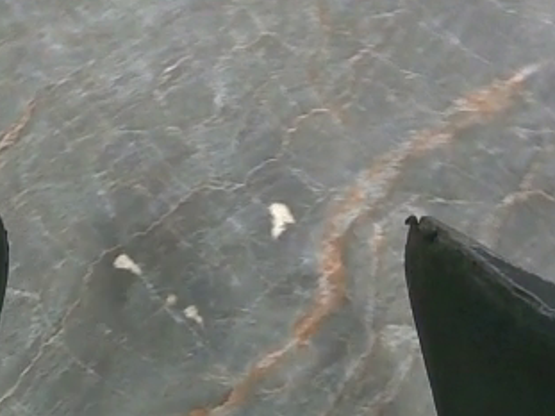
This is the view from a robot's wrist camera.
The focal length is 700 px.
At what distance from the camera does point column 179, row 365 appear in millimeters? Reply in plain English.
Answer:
Around 195 mm.
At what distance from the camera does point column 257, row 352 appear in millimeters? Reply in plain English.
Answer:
Around 198 mm.
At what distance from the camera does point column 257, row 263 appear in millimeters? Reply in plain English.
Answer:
Around 206 mm.
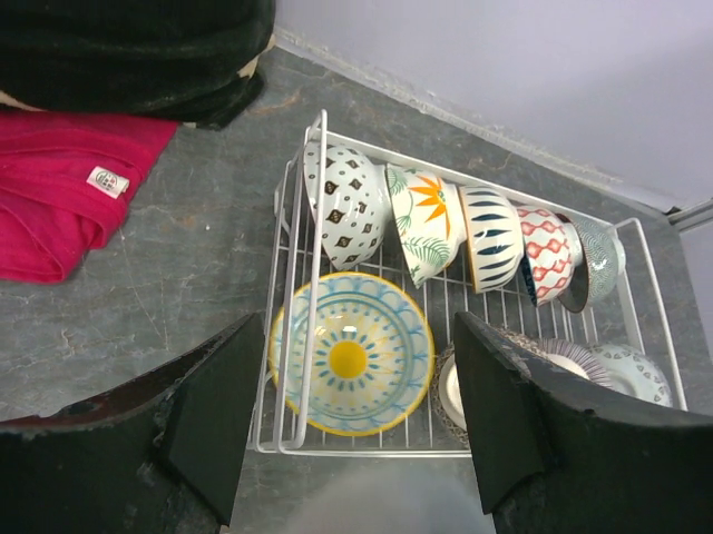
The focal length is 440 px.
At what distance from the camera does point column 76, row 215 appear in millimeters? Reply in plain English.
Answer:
Around 346 mm.
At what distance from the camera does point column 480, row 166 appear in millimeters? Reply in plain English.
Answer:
Around 626 mm.
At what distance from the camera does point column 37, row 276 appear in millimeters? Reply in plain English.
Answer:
Around 330 mm.
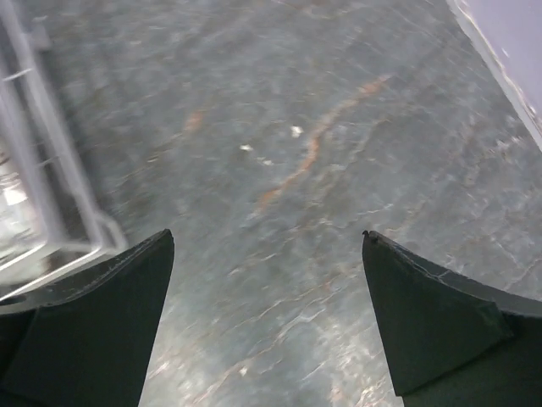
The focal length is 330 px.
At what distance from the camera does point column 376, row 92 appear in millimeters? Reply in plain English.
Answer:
Around 298 mm.
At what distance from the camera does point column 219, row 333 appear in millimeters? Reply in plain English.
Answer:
Around 266 mm.
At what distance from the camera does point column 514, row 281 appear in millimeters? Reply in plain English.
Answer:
Around 262 mm.
